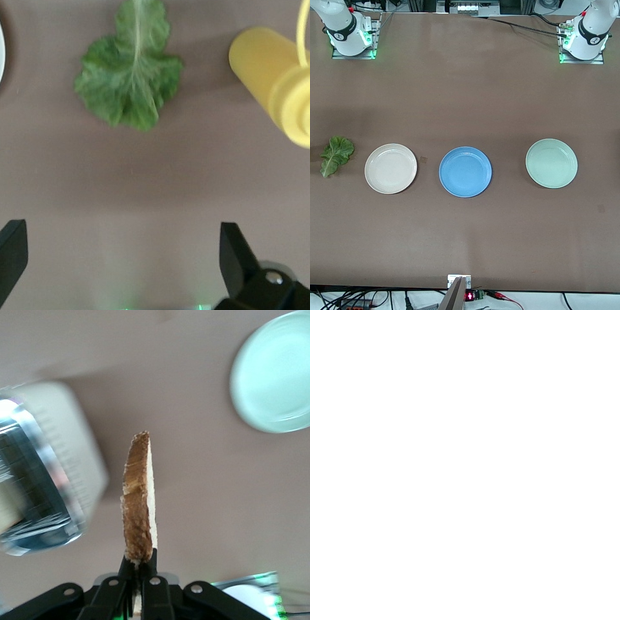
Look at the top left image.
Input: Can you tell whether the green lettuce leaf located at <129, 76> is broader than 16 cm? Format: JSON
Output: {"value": false}
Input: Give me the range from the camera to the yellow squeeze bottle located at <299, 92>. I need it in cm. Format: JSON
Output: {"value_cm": 23.2}
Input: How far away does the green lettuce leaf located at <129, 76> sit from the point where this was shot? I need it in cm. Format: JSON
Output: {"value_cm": 37.6}
